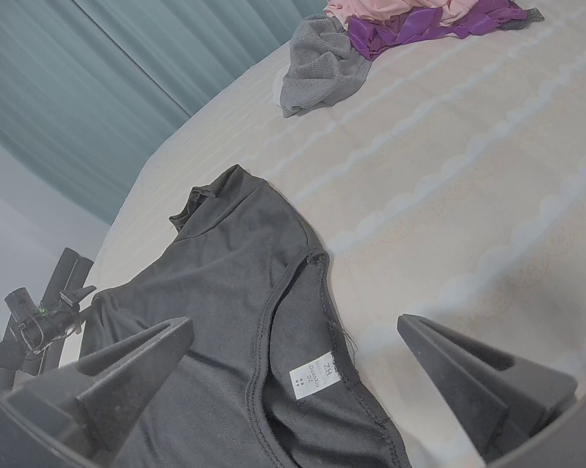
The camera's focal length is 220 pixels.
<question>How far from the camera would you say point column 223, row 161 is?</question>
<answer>41.0 cm</answer>
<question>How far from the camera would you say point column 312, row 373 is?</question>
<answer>13.5 cm</answer>
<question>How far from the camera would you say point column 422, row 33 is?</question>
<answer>25.3 cm</answer>
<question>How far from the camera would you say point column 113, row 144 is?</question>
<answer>140.5 cm</answer>
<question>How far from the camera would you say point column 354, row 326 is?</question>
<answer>14.3 cm</answer>
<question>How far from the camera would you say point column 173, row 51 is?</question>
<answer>101.5 cm</answer>
